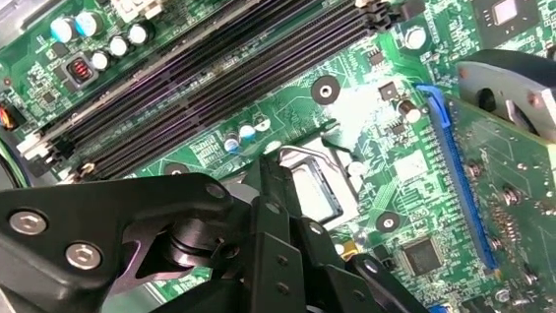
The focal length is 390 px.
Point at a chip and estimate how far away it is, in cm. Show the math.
Pixel: (421, 254)
Edges: (408, 263), (436, 251)
Apparent size = sqrt((436 - 408)^2 + (263 - 251)^2) = 30 px
True size ≈ 1.5 cm
Distance from the camera = focal length * true size / apparent size = 390 * 1.5 / 30 = 19.5 cm
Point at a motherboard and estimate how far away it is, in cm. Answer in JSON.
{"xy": [233, 69], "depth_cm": 15.4}
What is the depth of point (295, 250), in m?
0.101
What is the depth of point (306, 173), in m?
0.177
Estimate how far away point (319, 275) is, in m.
0.102
